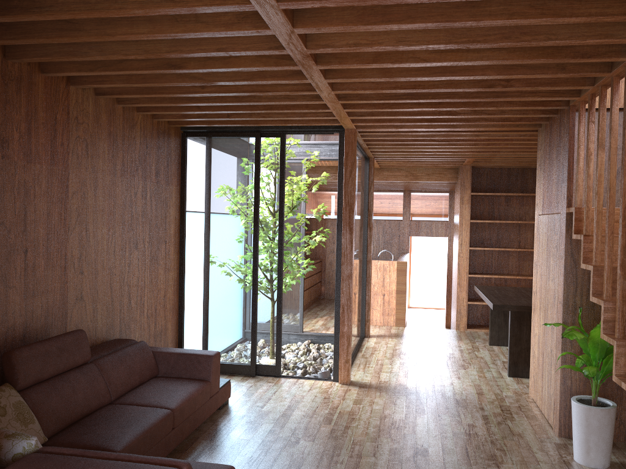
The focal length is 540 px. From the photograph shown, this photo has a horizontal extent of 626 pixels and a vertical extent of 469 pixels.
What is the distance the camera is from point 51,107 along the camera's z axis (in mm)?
3304

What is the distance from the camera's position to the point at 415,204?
10.1 metres

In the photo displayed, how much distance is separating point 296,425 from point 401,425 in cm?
75

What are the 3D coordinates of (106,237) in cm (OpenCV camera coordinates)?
(-156, 0, 393)

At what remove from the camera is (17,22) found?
2.60 meters

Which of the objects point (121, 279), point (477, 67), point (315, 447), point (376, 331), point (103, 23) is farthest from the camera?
point (376, 331)

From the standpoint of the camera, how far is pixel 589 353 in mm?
3328

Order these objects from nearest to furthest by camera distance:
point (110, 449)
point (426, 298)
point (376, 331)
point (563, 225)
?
point (110, 449) → point (563, 225) → point (376, 331) → point (426, 298)

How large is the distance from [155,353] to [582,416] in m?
2.91

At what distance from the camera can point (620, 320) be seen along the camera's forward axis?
9.23 feet

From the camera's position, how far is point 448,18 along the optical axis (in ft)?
7.40

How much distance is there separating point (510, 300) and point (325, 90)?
10.4 ft

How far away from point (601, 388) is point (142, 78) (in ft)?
12.0

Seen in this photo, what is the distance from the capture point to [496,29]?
8.17 feet

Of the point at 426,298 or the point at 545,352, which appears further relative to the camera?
the point at 426,298

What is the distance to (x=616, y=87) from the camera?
9.78 ft

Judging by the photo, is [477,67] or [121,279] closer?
[477,67]

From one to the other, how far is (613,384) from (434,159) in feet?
12.4

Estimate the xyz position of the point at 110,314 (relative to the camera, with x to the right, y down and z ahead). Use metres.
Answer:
(-1.56, 0.57, 4.01)

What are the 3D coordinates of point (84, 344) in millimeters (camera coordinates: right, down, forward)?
(-1449, 655, 3310)

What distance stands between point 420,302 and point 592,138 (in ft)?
30.1

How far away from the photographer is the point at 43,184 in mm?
3253

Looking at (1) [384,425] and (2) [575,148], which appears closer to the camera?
(1) [384,425]
